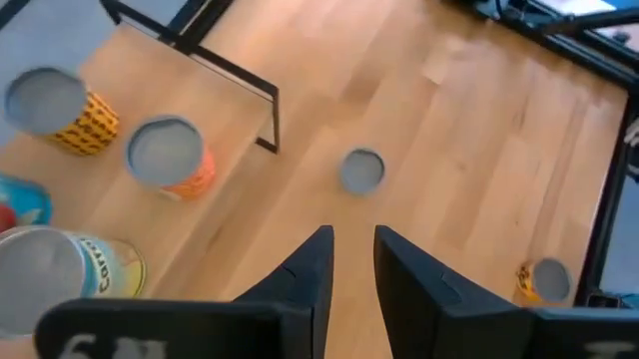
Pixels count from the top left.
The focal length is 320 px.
In the camera image, is it false that the blue can at (25, 197) isn't on the orange-patterned can at (170, 156)'s left?
=> Yes.
Which way should the gripper move sideways to back away from the blue can at (25, 197), right or left, from the camera's view?
=> Right.
